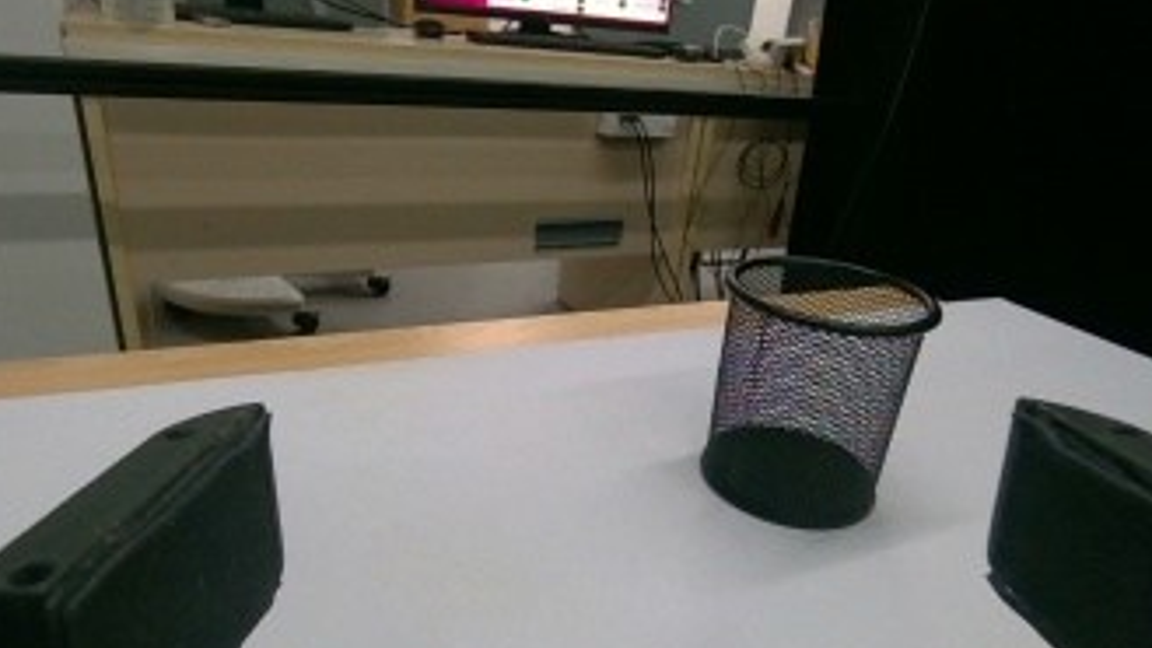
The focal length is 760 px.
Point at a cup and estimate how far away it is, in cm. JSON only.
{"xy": [828, 324], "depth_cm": 29.3}
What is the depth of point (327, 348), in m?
0.50
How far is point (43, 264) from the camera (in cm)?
120.8
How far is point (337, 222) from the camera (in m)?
1.42
